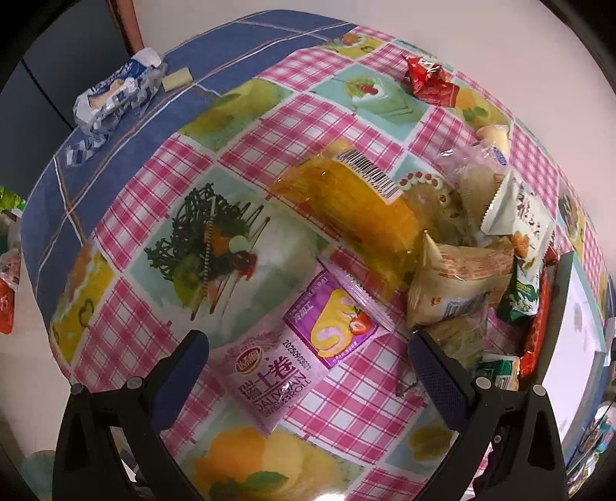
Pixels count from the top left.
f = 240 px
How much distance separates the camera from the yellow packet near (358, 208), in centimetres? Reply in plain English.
The depth of the yellow packet near (358, 208) is 12.9 cm.
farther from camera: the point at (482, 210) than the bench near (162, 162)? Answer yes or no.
No
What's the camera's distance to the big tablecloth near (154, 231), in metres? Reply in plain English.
From the viewpoint of this photo, the big tablecloth near (154, 231) is 0.159 m away.
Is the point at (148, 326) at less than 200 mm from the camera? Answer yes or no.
Yes
